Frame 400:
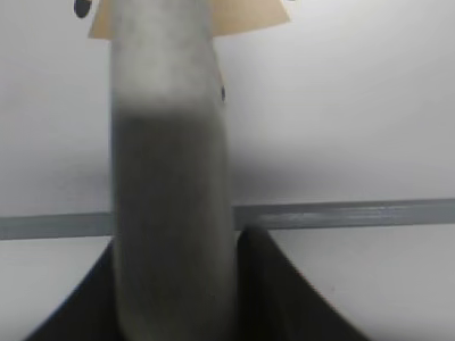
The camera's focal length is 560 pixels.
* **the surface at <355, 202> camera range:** 18.1 cm
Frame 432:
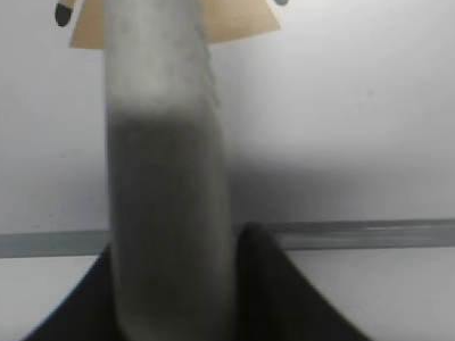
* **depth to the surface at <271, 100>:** 16.4 cm
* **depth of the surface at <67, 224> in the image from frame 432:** 17.9 cm
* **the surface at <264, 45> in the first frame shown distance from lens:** 17.3 cm
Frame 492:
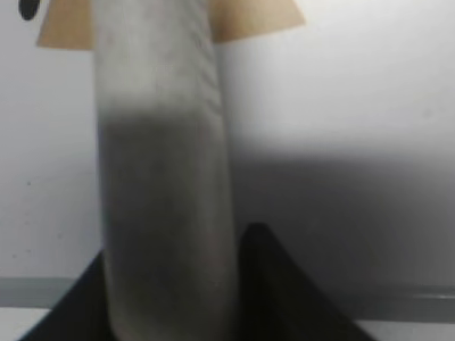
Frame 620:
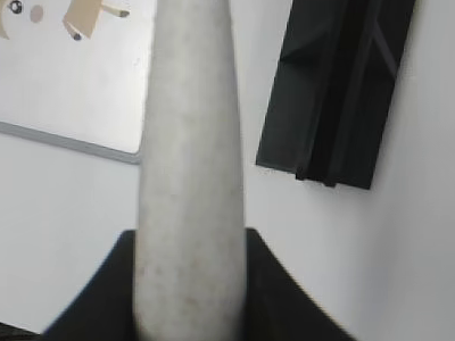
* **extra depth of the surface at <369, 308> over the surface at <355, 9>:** 12.1 cm
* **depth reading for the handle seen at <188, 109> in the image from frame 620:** 9.3 cm
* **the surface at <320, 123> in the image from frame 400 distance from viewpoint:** 17.6 cm
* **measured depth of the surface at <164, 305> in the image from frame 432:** 9.0 cm
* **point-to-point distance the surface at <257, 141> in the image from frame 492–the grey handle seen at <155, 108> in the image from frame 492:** 3.7 cm
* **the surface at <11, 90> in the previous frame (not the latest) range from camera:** 13.5 cm
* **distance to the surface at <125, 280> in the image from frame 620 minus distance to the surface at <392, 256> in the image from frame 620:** -29.1 cm
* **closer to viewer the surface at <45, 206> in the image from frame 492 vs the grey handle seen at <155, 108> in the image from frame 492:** The grey handle seen at <155, 108> in the image from frame 492
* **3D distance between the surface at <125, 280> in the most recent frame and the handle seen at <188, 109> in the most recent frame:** 3.2 cm
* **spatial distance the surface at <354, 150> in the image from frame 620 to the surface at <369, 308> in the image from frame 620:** 10.9 cm
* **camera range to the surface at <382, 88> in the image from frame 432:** 15.9 cm
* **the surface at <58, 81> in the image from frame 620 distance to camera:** 41.4 cm
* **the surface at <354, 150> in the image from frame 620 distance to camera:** 38.6 cm
